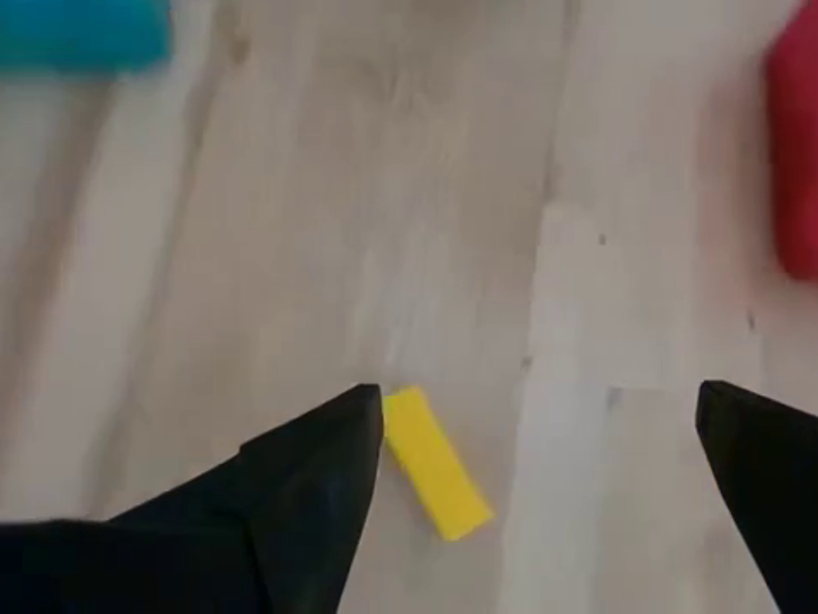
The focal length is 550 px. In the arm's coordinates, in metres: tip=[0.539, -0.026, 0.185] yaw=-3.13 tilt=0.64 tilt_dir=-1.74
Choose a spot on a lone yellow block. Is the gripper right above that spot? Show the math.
Lone yellow block: pixel (437, 464)
Where the gripper would land: (460, 440)
Offset right in the picture: about -0.012 m
Offset up in the picture: about -0.013 m
Picture right, in the arm's axes = (cos(yaw), sin(yaw)) = (cos(-3.13), sin(-3.13)) = (-1.000, -0.012)
Picture up, in the arm's axes = (-sin(yaw), cos(yaw)) = (0.012, -1.000)
Move = offset right * picture right + offset up * picture up = -0.012 * (-1.000, -0.012) + (-0.013) * (0.012, -1.000) = (0.012, 0.013) m
New position = tip + move = (0.539, -0.026) + (0.012, 0.013) = (0.551, -0.013) m
Length of the move = sqrt(0.012^2 + 0.013^2) = 0.018 m
Lined up (within 0.02 m)? 0.018 < 0.02, so yes
